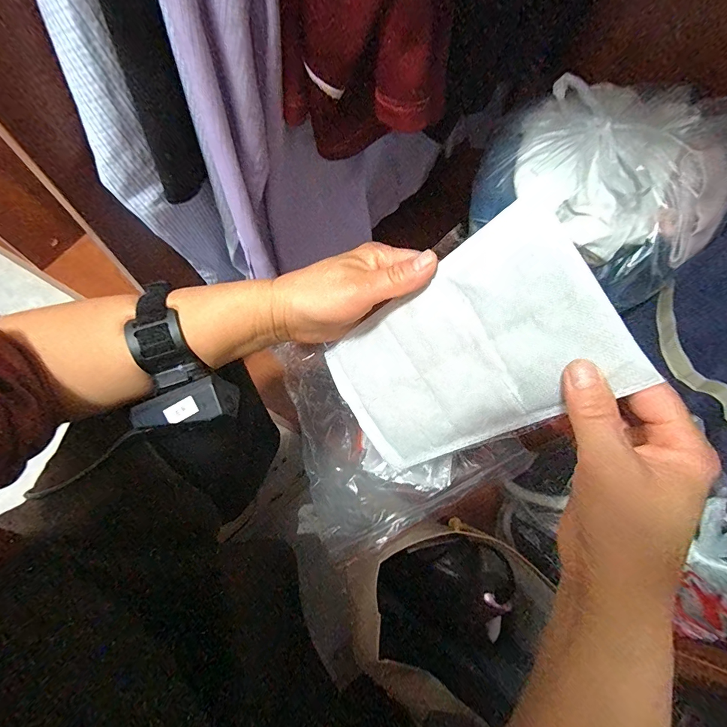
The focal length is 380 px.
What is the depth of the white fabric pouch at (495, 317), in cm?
25.1
